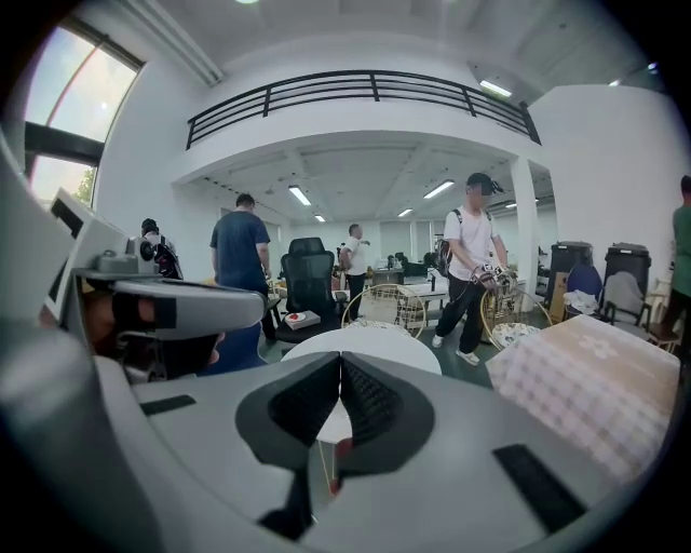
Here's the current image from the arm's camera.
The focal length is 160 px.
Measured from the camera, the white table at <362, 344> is 0.60 m away.
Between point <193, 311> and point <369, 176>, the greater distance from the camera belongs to point <369, 176>.
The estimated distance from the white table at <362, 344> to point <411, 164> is 3.03 m.
